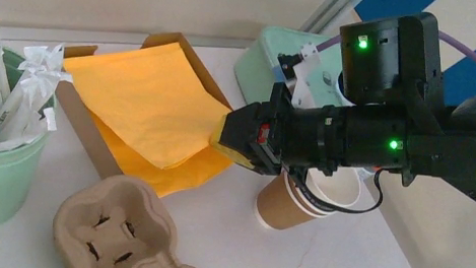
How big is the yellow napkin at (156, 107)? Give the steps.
Physical size ≈ 17.4 cm
Endpoints: (116, 54), (193, 155)
Size in the image = √((193 - 116)² + (155 - 54)²) = 127 px
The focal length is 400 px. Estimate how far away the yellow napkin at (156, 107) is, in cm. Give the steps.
Depth = focal length × physical size / size in the image = 400 × 17.4 / 127 = 54.8 cm
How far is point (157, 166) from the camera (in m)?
0.477
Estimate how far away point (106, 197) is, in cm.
40.0
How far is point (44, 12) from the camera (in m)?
0.558
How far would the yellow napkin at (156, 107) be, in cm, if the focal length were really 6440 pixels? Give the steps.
Depth = focal length × physical size / size in the image = 6440 × 17.4 / 127 = 882.3 cm
